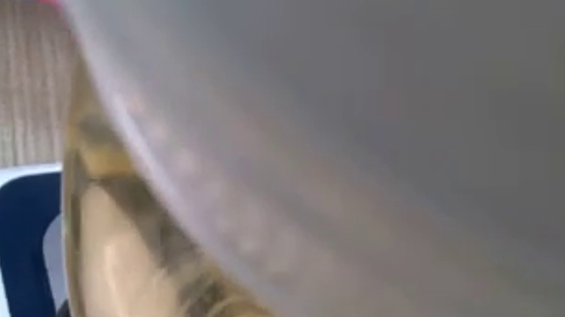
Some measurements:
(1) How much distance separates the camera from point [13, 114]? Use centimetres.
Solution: 23.7 centimetres
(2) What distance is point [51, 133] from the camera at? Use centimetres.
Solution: 24.4 centimetres
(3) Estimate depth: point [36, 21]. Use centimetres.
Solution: 25.9 centimetres
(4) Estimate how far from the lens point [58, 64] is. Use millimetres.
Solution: 254 millimetres
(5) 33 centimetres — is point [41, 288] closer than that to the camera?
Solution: yes
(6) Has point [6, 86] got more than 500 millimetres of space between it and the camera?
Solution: no
